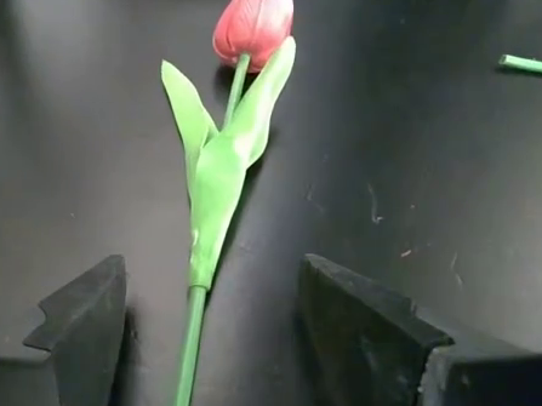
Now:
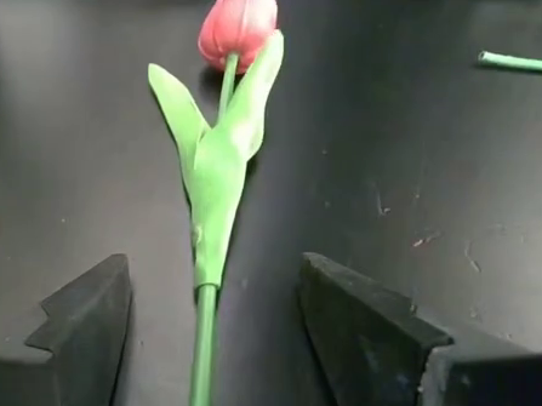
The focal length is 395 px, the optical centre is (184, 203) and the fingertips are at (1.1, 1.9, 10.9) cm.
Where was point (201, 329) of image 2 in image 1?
[189, 329]
